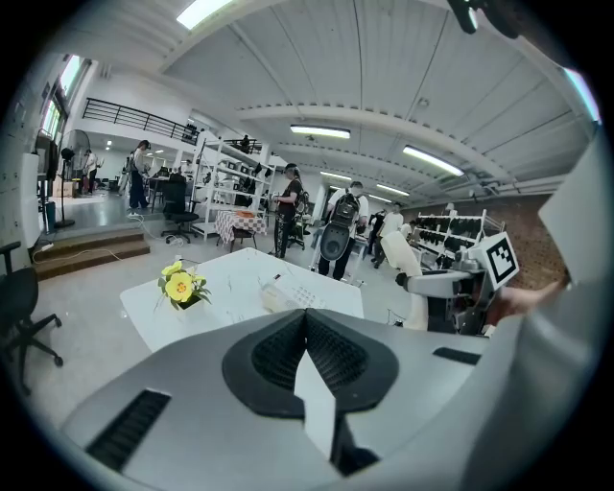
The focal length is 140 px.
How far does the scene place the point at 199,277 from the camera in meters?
0.300

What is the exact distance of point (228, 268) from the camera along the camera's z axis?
58.6cm

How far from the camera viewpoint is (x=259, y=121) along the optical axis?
2825mm

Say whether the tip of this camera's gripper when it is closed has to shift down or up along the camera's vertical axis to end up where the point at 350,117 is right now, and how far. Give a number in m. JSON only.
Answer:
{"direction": "up", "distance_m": 2.061}

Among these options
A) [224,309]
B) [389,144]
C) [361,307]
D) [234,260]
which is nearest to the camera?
[224,309]

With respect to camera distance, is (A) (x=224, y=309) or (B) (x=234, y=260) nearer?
(A) (x=224, y=309)

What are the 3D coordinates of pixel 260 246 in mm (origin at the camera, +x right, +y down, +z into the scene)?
(-959, 113, 3003)

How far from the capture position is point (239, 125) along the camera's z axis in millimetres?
2779

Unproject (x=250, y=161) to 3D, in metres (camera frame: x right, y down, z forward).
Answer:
(-1.321, -1.944, 3.125)

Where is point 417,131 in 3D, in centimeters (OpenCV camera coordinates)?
(177.0, -173.5, 159.9)

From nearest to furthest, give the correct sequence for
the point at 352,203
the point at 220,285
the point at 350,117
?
the point at 220,285
the point at 352,203
the point at 350,117

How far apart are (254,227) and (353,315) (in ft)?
7.018

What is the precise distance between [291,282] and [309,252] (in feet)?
9.624

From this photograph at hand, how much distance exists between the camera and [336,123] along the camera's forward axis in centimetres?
232.0

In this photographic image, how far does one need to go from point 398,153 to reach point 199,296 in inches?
163.67

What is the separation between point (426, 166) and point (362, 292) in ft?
11.342

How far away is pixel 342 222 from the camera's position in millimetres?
1688

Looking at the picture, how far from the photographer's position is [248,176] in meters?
3.013

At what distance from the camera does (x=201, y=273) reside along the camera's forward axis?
19.28 inches

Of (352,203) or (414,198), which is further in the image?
(414,198)

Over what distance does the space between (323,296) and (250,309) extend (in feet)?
0.998

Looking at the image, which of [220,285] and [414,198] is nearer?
[220,285]

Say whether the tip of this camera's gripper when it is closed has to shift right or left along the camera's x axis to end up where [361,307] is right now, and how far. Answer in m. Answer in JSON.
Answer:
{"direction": "right", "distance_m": 0.229}

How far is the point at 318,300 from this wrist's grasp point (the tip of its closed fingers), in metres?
0.428

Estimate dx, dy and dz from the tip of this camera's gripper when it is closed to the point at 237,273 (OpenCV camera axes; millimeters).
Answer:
(-296, 83, 463)

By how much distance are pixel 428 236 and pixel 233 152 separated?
17.537ft

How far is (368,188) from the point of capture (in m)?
4.969
